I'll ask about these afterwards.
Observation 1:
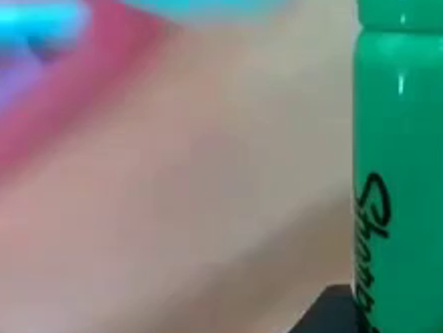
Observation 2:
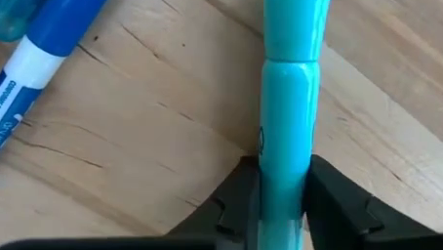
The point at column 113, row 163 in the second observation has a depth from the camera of 10.2 cm.
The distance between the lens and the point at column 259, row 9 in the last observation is 8.7 cm.
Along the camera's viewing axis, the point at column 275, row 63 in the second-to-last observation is 23.5 cm out.
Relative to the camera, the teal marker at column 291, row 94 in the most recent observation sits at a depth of 8.2 cm.
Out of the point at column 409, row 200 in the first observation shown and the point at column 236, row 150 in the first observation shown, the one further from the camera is the point at column 236, row 150 in the first observation shown.
